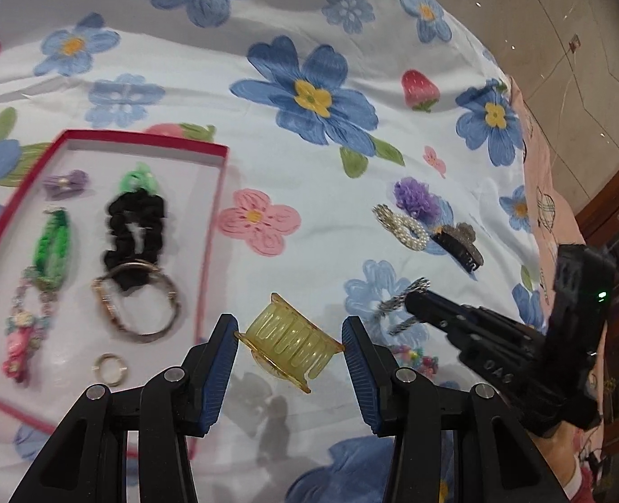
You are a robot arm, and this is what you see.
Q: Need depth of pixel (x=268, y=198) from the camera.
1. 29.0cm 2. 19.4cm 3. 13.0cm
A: 1. 29.0cm
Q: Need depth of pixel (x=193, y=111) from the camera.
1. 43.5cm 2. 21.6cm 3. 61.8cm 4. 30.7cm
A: 4. 30.7cm
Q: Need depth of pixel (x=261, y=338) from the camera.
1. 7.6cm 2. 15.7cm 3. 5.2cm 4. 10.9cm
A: 4. 10.9cm
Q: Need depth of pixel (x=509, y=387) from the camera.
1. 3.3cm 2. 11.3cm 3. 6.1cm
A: 2. 11.3cm
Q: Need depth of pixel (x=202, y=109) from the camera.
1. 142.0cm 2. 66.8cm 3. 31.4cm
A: 3. 31.4cm
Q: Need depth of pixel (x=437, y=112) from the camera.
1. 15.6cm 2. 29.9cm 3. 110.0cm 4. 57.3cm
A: 4. 57.3cm
